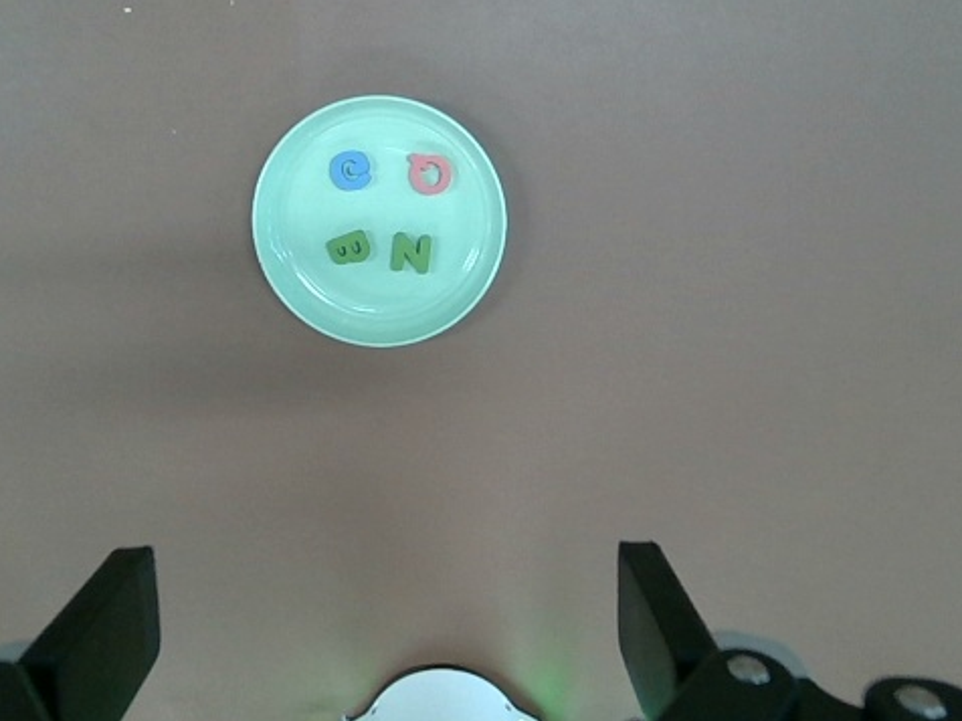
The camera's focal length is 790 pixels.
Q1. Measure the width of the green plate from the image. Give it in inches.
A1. 7.8 inches

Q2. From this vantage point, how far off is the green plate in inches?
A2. 24.8 inches

